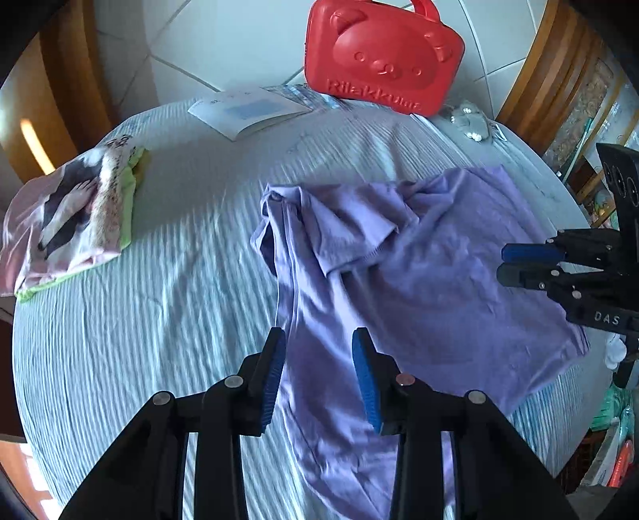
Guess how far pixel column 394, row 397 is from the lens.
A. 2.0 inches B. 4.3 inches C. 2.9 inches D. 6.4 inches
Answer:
C.
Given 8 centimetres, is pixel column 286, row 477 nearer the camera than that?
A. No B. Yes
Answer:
A.
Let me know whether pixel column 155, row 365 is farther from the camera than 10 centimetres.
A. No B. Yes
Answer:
B.
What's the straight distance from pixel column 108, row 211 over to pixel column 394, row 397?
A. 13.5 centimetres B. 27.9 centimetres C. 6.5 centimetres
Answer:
B.
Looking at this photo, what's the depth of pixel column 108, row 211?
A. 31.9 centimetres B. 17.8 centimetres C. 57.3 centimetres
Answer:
B.
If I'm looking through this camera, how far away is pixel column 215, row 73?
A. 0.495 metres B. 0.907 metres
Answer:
A.
